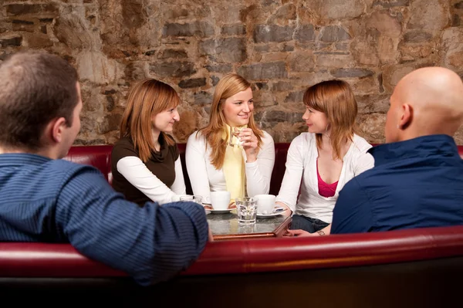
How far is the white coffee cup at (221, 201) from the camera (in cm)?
254.3
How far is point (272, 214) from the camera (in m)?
2.506
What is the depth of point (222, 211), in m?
2.584
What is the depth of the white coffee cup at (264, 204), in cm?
248.0
